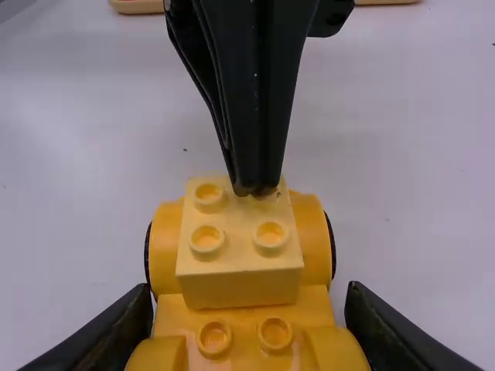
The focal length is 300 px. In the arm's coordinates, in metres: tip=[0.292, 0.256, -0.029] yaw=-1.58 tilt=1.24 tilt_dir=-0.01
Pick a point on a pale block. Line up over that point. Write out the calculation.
Pale block: pixel (240, 262)
Going straight down, the gripper lands at: (250, 300)
Gap right in the image: about -0.002 m
Gap up in the image: about -0.003 m
Image right, in the arm's axes = (cos(yaw), sin(yaw)) = (cos(-1.58), sin(-1.58)) = (-0.009, -1.000)
Image up, in the arm's axes = (-sin(yaw), cos(yaw)) = (1.000, -0.009)
Move = gap right * image right + gap up * image up = -0.002 * (-0.009, -1.000) + (-0.003) * (1.000, -0.009) = (-0.003, 0.002) m
Goal = tip + move = (0.292, 0.256) + (-0.003, 0.002) = (0.289, 0.258) m
Length of the move = sqrt((-0.003)^2 + 0.002^2) = 0.004 m
Lined up already (within 0.02 m)? 0.004 < 0.02, so yes
